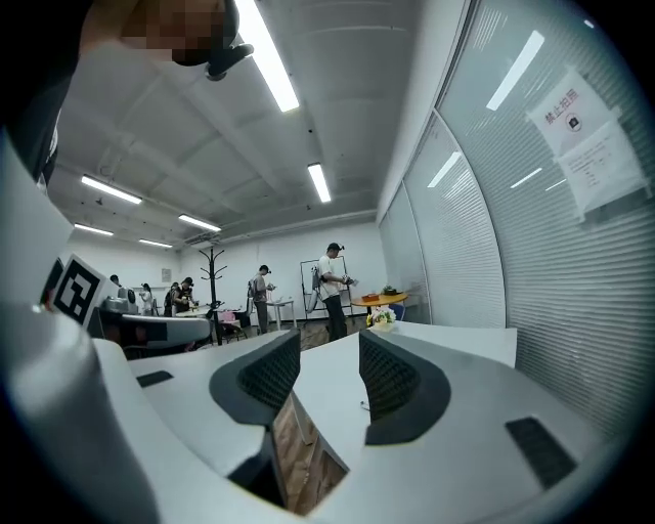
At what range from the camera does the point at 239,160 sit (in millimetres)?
2713

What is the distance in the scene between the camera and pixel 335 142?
259.6 centimetres

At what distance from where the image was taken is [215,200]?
3876 mm

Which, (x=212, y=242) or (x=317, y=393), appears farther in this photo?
(x=212, y=242)

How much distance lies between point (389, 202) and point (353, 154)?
1341mm

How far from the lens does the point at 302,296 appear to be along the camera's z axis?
4.432 m

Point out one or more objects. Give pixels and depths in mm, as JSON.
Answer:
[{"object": "pack", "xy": [381, 317], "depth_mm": 1070}]

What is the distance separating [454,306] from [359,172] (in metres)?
3.534

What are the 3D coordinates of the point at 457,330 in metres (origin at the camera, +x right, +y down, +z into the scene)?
(0.840, 0.474, 0.784)

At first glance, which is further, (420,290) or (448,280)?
(420,290)

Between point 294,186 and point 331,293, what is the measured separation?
3184 millimetres

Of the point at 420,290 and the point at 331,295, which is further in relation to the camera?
the point at 331,295

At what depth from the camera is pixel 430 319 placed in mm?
1740

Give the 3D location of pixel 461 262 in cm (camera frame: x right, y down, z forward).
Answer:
(109.0, 4.1, 105.6)

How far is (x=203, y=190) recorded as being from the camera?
331.7cm

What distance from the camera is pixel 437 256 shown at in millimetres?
1437

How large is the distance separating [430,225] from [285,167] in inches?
129.09

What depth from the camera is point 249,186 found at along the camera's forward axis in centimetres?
368.1
